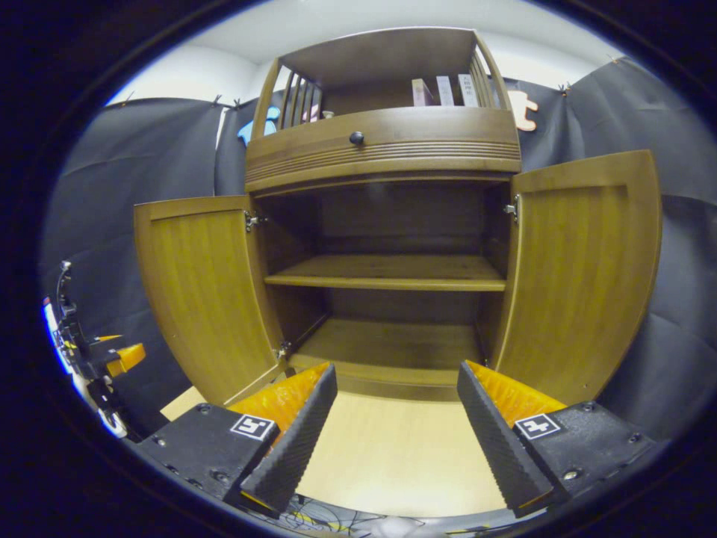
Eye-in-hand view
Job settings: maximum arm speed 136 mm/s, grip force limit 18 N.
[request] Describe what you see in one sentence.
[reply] An open gripper with black and orange fingers faces a brown wooden cabinet whose two doors stand open, showing empty shelves, with a few items on the open shelf at the top and dark sheeting behind it.
[request] Camera distance of the spot at pixel (x=382, y=142)? (Unit: millimeters)
[reply] 380 mm
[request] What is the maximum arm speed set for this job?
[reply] The maximum arm speed is set to 136 mm/s.
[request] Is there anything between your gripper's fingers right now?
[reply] No, the gripper is open and isn't holding anything.
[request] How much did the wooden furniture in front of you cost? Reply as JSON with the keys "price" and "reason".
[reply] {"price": null, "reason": "The price can't be told from the photo."}
